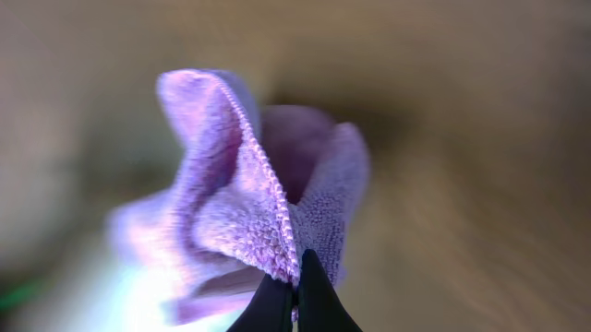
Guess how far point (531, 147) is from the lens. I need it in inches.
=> About 10.4 inches from the camera.
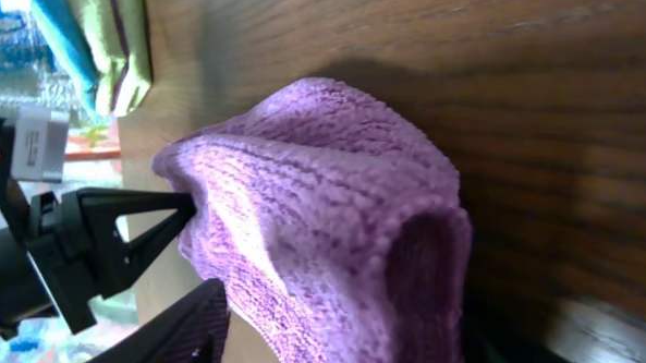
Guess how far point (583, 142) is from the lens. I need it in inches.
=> About 2.6 inches from the camera.
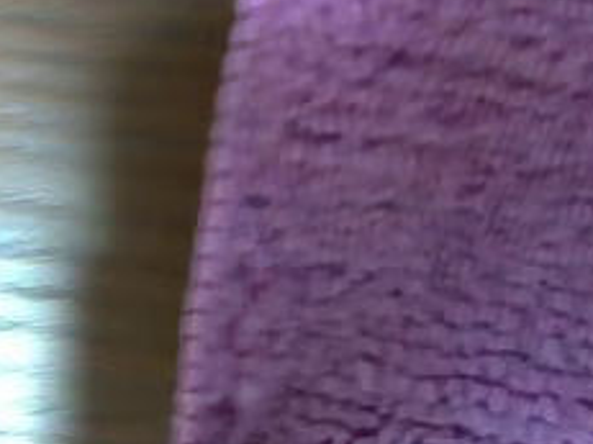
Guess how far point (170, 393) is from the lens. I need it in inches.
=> About 3.6 inches from the camera.
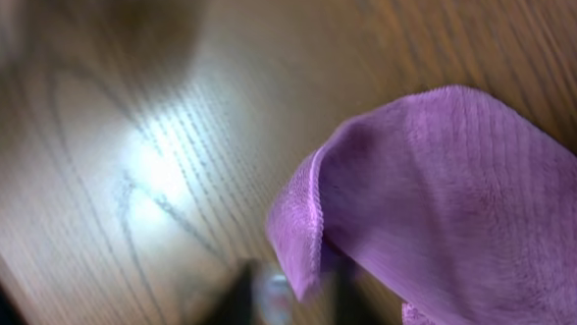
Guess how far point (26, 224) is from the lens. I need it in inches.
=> About 10.7 inches from the camera.
